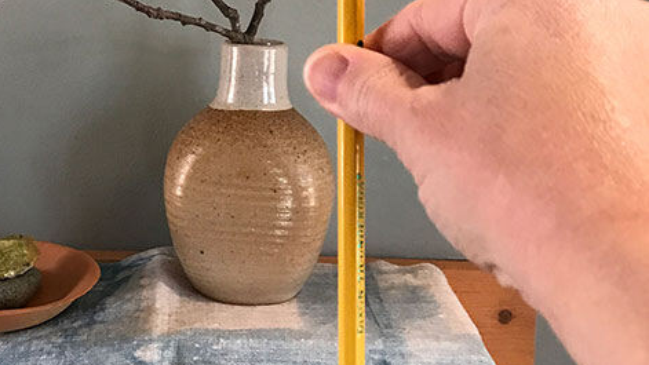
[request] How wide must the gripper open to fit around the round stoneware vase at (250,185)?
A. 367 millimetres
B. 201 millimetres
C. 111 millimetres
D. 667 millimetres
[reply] C.
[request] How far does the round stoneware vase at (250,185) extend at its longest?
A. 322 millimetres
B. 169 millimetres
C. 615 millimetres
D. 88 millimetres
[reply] B.
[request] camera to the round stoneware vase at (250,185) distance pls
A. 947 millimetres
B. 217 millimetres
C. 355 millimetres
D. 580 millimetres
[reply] A.
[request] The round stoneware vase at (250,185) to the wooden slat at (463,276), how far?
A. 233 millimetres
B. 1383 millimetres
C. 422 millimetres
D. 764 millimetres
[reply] A.
